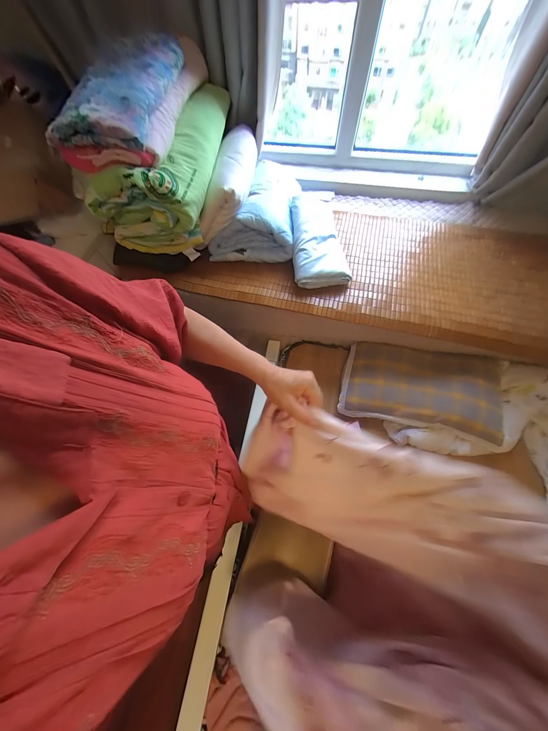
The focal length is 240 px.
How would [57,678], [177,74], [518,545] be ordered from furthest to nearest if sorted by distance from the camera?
1. [177,74]
2. [518,545]
3. [57,678]

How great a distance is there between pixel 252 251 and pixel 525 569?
0.958m

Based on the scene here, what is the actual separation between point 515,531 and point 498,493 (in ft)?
0.133

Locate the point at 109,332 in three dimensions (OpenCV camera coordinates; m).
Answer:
(-0.160, -0.032, 0.235)

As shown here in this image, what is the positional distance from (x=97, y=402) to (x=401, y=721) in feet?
1.895

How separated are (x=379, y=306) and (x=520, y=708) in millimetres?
794

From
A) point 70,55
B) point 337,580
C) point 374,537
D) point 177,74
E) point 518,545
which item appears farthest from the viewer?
point 70,55

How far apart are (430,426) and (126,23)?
1.579m

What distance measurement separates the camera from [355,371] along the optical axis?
2.974ft

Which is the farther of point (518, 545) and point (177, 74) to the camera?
point (177, 74)

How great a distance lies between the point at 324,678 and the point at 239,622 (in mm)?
182

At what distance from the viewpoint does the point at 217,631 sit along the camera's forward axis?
0.521 m

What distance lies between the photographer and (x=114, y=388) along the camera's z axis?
0.714 feet

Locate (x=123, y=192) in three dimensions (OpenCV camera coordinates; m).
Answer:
(-0.413, -0.474, 0.659)

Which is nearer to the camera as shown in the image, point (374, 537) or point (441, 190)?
point (374, 537)

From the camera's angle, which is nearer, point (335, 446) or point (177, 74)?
point (335, 446)

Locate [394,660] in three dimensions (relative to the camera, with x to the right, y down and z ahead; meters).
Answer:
(0.189, 0.466, 0.379)

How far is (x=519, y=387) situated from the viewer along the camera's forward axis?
2.743 feet

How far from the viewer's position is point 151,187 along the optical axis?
25.02 inches

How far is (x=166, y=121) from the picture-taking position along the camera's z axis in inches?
26.14

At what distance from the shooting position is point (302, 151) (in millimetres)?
1087

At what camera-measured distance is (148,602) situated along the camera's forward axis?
20.4cm

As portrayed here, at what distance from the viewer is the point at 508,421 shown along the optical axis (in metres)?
0.819
